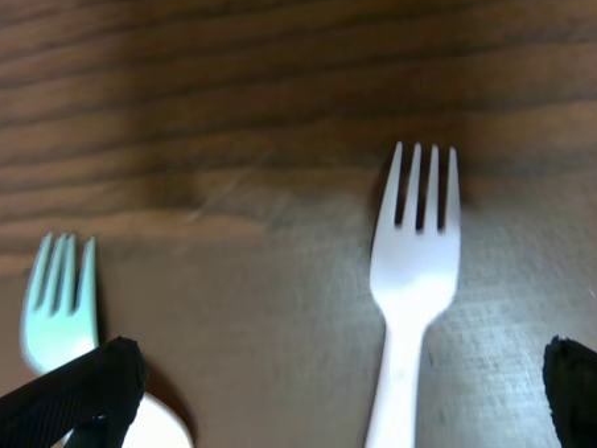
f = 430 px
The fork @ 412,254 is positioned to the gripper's right.
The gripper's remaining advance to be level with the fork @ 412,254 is 0.034 m.
